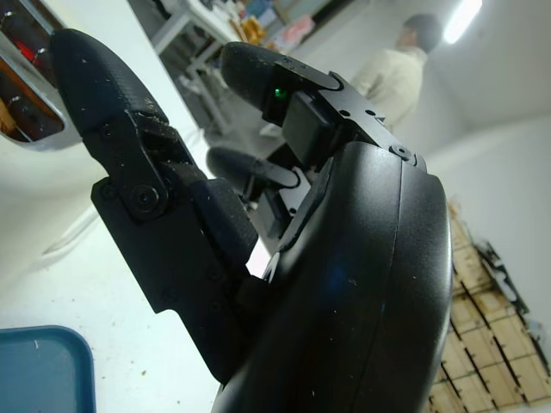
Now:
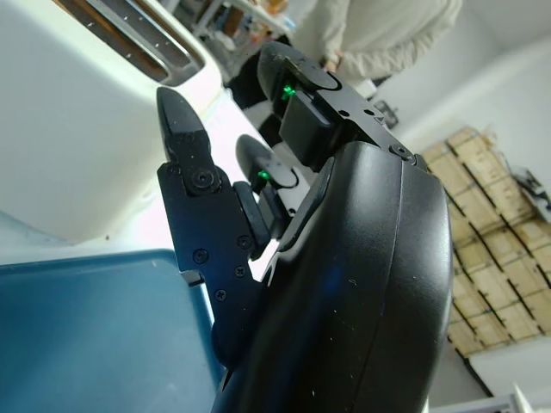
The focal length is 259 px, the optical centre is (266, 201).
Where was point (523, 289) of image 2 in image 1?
[479, 360]
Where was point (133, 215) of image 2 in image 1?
[31, 273]
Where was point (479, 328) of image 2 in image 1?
[436, 397]
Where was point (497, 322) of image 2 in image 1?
[453, 392]
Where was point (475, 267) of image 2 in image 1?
hidden
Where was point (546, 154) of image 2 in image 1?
[505, 229]
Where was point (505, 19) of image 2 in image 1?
[476, 103]
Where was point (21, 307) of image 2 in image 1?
out of view
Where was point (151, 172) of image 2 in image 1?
[24, 245]
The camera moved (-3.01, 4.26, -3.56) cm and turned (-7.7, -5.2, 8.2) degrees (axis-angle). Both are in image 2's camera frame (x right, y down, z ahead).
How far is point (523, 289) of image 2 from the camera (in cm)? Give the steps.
Same point in image 1: (479, 360)
Lens distortion: too large to triangulate
Depth ~ 254.9 cm
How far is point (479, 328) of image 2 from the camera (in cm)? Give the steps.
Same point in image 1: (436, 397)
Lens distortion: small
With the camera's turn undone = (436, 397) rotated by (7.7, 5.2, -8.2) degrees = (480, 332)
Parallax in y = 332 - 328 = 4 px, too small to triangulate
Depth ~ 279.9 cm
